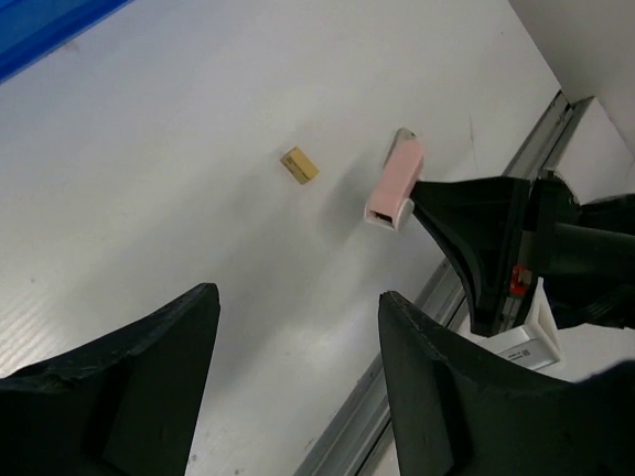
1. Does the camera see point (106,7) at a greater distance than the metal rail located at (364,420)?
no
